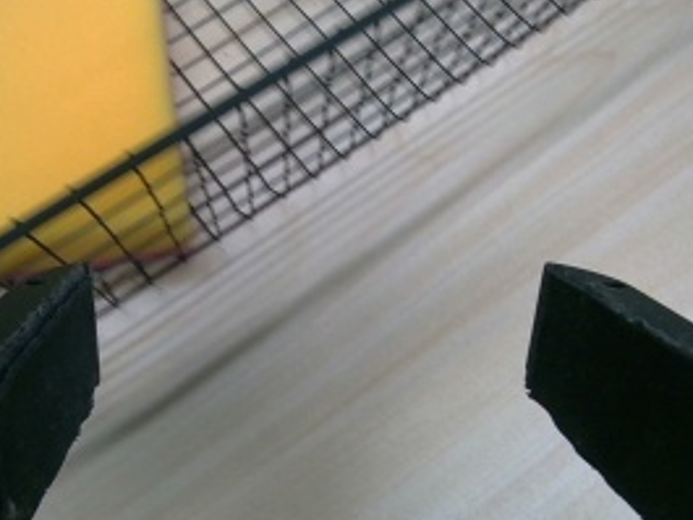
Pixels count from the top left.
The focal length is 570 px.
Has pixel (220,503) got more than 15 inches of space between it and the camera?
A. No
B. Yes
A

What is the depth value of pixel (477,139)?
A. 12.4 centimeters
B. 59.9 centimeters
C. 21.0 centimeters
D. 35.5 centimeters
C

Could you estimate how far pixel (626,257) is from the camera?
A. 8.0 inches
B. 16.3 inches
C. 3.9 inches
A

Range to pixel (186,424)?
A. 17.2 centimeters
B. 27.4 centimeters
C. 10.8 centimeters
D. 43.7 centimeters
A

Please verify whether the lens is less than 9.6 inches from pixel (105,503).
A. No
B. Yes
B

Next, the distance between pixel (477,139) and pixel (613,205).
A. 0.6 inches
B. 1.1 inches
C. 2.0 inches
C

